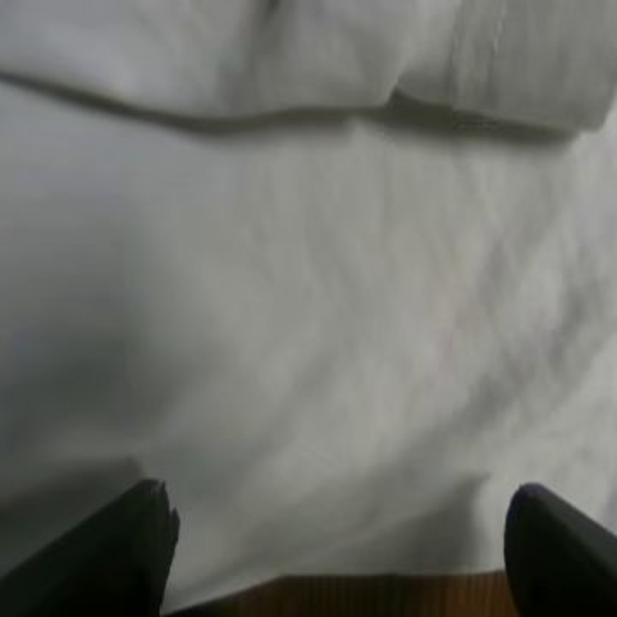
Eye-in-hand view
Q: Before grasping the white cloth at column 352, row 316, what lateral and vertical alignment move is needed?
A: Right: 0 inches, up: 1 inch
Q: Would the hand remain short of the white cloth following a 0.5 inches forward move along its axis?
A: Yes
